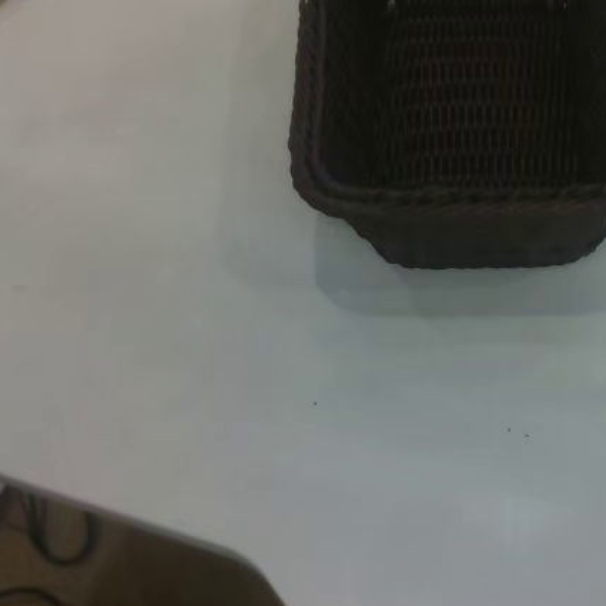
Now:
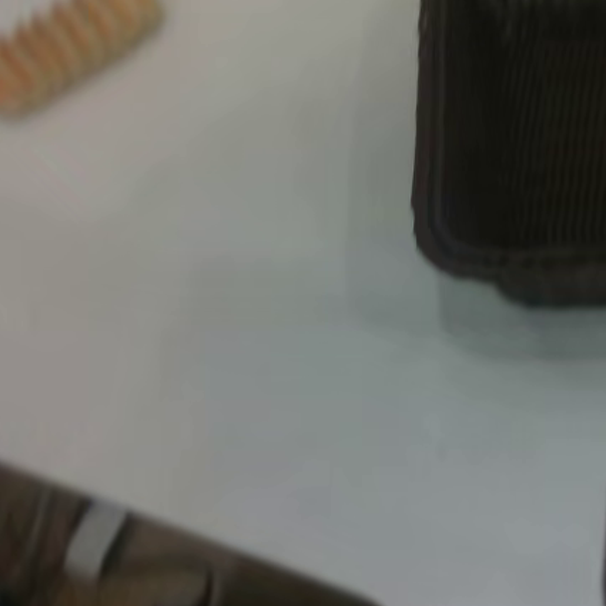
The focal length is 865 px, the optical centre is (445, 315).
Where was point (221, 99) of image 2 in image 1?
[92, 52]
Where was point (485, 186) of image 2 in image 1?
[364, 143]
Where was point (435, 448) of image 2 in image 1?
[307, 398]
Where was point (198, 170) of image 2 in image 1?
[64, 121]
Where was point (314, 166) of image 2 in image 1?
[189, 122]
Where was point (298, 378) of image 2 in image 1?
[164, 329]
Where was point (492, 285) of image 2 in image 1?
[368, 242]
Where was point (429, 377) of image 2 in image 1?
[303, 329]
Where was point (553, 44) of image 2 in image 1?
[434, 20]
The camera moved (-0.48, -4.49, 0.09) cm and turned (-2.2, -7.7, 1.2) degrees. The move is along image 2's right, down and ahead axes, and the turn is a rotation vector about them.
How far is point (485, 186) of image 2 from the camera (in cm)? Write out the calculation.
Same point in image 1: (364, 143)
Lens distortion: small
Without the rotation = (364, 143) rotated by (2.2, 7.7, -1.2) degrees = (476, 109)
Parallax in y = 109 − 186 = -77 px
Pixels from centre = 109 − 315 = -206 px
Depth = (focal length × move down − pixels from centre × move ahead) ÷ parallax = (865 × (-4.49) − (-206) × 0.09) ÷ (-77) = (-3883.85 − (-18.54)) ÷ (-77) = -3865.31 ÷ (-77) = 50.2 cm
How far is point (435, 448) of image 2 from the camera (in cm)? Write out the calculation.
Same point in image 1: (307, 398)
Lens distortion: small
Without the rotation = (307, 398) rotated by (2.2, 7.7, -1.2) degrees = (426, 365)
Parallax in y = 365 − 448 = -83 px
Pixels from centre = 365 − 315 = 50 px
Depth = (focal length × move down − pixels from centre × move ahead) ÷ parallax = (865 × (-4.49) − 50 × 0.09) ÷ (-83) = (-3883.85 − 4.5) ÷ (-83) = -3888.35 ÷ (-83) = 46.8 cm
